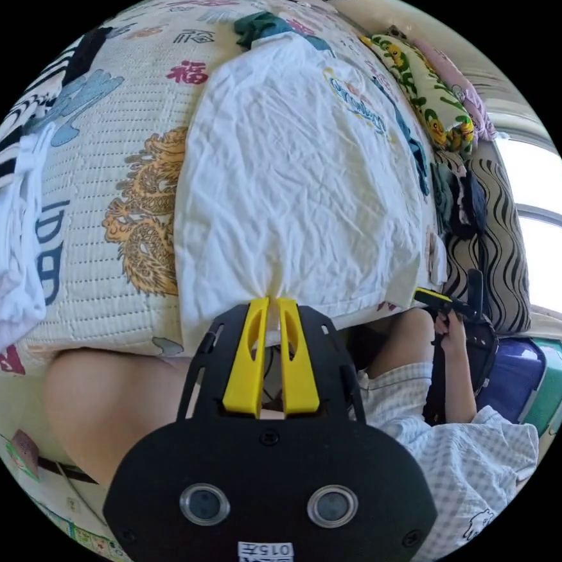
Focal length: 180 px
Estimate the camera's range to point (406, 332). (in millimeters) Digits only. 576
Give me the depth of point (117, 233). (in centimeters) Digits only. 12.8
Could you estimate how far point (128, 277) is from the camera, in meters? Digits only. 0.134
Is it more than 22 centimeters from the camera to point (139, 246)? no
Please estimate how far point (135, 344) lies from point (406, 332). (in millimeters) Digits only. 782
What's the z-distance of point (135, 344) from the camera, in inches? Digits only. 5.7
